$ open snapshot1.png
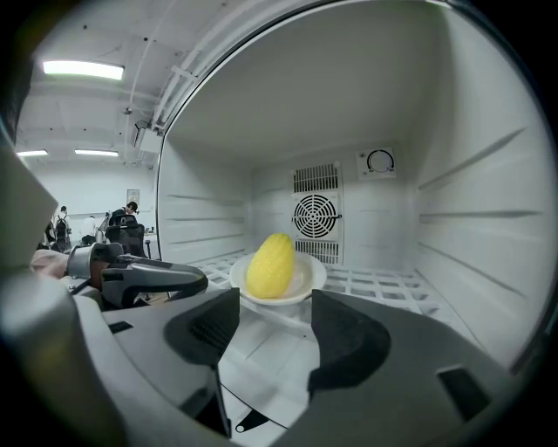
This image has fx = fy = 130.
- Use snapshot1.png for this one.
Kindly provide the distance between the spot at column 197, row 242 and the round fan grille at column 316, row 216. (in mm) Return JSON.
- {"estimate_mm": 230}
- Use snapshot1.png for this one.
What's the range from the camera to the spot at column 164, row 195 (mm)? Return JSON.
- {"estimate_mm": 176}
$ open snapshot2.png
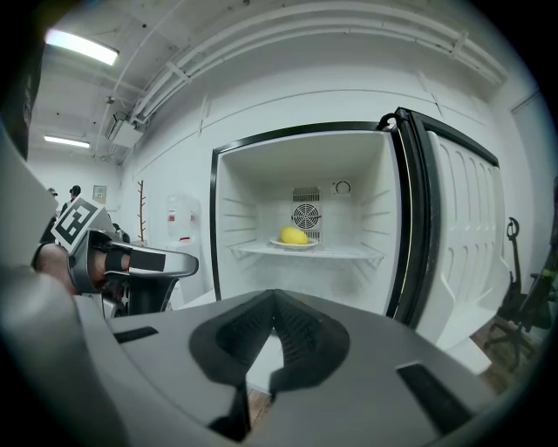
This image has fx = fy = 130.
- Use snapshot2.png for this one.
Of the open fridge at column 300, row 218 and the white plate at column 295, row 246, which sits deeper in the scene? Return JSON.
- {"estimate": "open fridge"}
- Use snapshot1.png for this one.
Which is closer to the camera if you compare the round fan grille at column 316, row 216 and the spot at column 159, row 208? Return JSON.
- {"estimate": "spot at column 159, row 208"}
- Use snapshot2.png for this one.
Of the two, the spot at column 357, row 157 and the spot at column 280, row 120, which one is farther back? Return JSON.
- {"estimate": "spot at column 280, row 120"}
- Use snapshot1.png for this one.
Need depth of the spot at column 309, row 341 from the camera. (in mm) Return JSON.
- {"estimate_mm": 212}
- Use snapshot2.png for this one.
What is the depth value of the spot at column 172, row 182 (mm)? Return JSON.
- {"estimate_mm": 1375}
